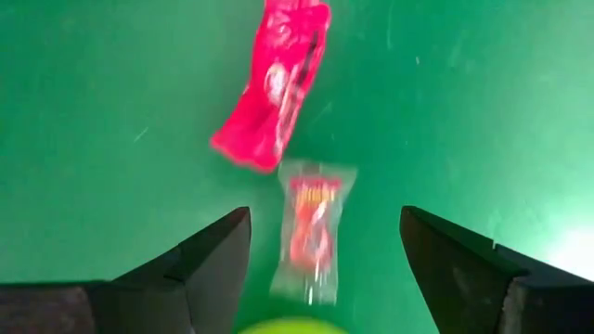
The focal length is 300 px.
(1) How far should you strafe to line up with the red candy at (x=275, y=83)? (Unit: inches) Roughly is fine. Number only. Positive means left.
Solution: +1
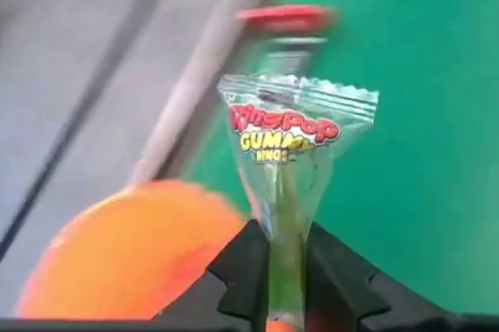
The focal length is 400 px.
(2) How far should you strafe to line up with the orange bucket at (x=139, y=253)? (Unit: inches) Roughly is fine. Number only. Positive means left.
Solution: +4
